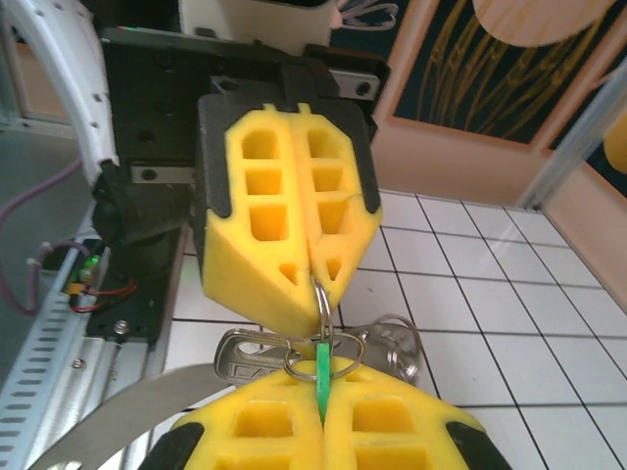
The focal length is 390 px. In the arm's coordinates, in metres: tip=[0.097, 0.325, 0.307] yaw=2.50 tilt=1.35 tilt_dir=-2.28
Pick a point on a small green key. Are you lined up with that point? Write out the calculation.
Small green key: pixel (322, 367)
Spot straight below the gripper: (321, 381)
Gap right in the picture ≈ -0.004 m
Gap up in the picture ≈ -0.005 m, ignoring height (the point only appears above the landing spot because of the viewpoint)
Picture right, in the arm's axes = (cos(yaw), sin(yaw)) = (cos(2.50), sin(2.50)) = (-0.801, 0.598)
Picture up, in the arm's axes = (-sin(yaw), cos(yaw)) = (-0.598, -0.801)
Move = gap right * picture right + gap up * picture up = -0.004 * (-0.801, 0.598) + (-0.005) * (-0.598, -0.801) = (0.006, 0.002) m
New position = tip + move = (0.097, 0.325) + (0.006, 0.002) = (0.103, 0.327) m
Length of the move = sqrt(0.006^2 + 0.002^2) = 0.006 m
Lined up (within 0.02 m)? 0.006 < 0.02, so yes
